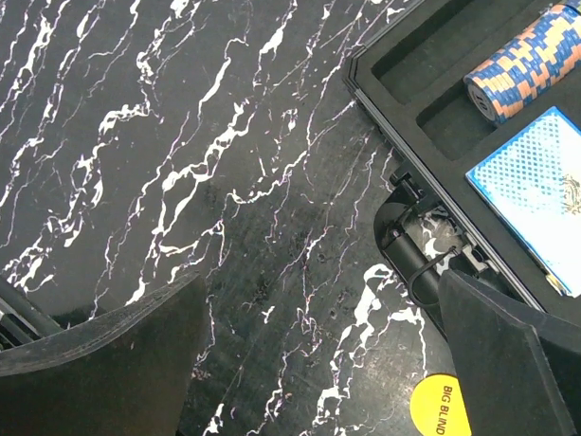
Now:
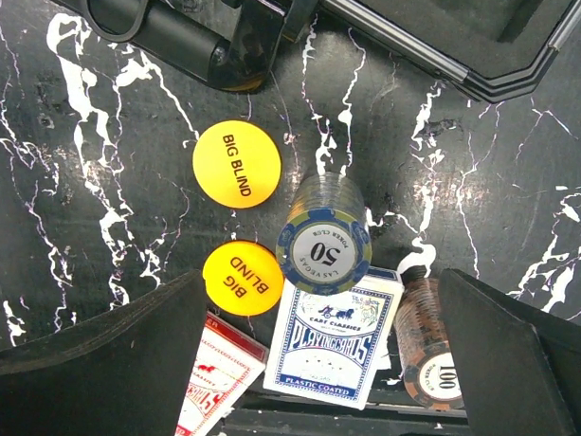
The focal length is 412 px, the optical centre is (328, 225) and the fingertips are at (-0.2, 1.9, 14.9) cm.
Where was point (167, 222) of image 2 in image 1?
[369, 417]
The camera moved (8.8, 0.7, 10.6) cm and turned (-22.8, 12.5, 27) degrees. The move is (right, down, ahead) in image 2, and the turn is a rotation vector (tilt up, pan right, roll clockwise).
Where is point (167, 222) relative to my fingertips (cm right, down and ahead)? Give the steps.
Match in image 1: (369, 417)
Lens distortion: small
With the camera's turn undone = (369, 417) rotated by (22.8, -12.5, -27) degrees = (320, 230)
Shift in x = 320 − 167 = 153 px
Pixels from centre = 320 − 328 = -8 px
Depth = (focal length × move right − pixels from centre × move ahead) ÷ shift = (412 × 8.8 − (-8) × 10.6) ÷ 153 = (3625.6 − (-84.8)) ÷ 153 = 3710.4 ÷ 153 = 24.3 cm
Right of the camera = (x − centre x) × depth ÷ focal length = (167 − 328) × 24.3 ÷ 412 = -9.5 cm
Down from the camera = (y − centre y) × depth ÷ focal length = (222 − 225) × 24.3 ÷ 412 = -0.2 cm
From the fingertips = (right, down, depth) − fingertips = (-9.5, -0.2, 24.3) − (-0.2, 1.9, 14.9) = (-9.3, -2.1, 9.4) cm
Would closing now pinch that exact spot? no
